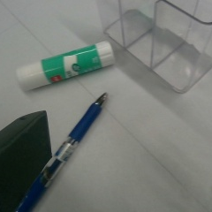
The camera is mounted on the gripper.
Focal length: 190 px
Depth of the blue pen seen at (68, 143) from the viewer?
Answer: 17.1 centimeters
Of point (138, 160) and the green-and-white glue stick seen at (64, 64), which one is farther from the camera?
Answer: the green-and-white glue stick seen at (64, 64)
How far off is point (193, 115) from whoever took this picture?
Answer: 17.3 centimeters
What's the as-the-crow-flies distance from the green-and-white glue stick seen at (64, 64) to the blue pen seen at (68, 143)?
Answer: 7.7 centimeters
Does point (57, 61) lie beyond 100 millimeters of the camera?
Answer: yep
